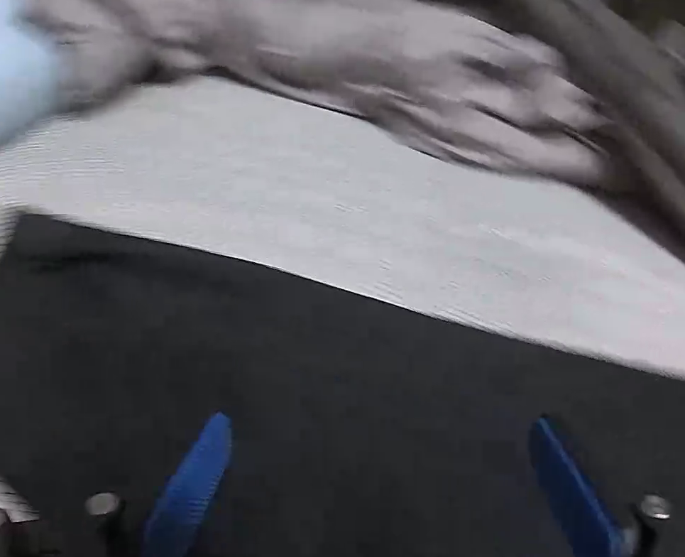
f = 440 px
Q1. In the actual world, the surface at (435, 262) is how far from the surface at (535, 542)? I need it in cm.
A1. About 30 cm

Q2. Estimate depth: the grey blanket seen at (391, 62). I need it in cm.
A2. About 62 cm

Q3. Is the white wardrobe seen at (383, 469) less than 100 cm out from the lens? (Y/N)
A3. I can't answer that: there isn't a white wardrobe in the photo.

